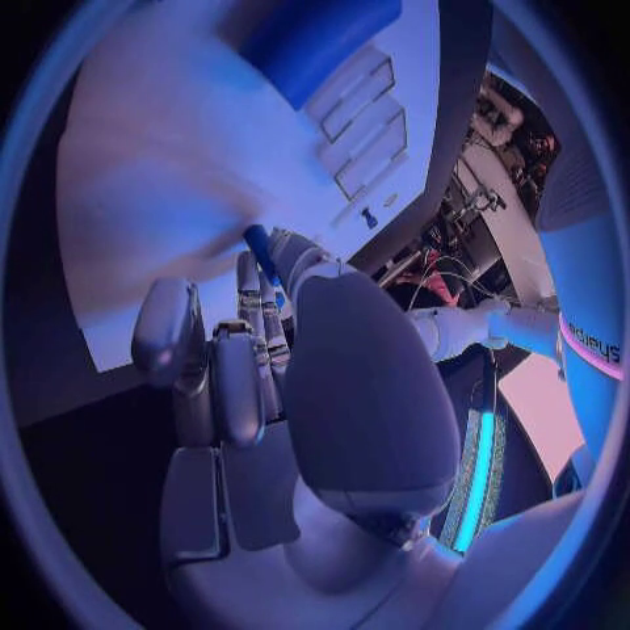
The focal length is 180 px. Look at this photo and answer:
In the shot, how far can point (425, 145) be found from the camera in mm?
151

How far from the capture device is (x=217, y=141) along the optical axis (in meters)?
0.07

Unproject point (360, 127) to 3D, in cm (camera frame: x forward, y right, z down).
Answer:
(8.9, 3.3, -9.9)

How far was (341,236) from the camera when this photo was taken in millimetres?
237

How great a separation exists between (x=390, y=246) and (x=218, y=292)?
46.7cm

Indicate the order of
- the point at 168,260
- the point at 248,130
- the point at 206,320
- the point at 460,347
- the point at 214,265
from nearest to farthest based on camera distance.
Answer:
1. the point at 248,130
2. the point at 168,260
3. the point at 214,265
4. the point at 206,320
5. the point at 460,347

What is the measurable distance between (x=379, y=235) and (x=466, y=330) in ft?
0.97

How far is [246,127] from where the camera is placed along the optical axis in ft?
0.23

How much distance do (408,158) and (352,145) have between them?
11.9 centimetres

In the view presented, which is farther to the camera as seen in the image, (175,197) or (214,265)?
(214,265)

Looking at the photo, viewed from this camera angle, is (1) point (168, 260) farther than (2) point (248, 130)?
Yes

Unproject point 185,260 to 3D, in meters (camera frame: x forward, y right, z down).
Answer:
(0.112, -0.095, -0.033)

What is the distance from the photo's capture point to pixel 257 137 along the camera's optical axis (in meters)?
0.08

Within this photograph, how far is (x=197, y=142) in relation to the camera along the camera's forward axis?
0.06m

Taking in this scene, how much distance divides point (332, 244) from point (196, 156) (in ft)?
0.65

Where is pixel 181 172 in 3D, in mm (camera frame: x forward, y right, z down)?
(66, -67, -59)

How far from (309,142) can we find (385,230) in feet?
0.95

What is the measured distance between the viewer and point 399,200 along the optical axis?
9.44 inches

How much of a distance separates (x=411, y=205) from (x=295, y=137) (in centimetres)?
30.8

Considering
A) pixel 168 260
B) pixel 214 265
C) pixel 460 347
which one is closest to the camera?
pixel 168 260

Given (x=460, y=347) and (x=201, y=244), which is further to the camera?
(x=460, y=347)

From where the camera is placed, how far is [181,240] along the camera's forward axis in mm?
98

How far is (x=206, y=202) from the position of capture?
91 mm
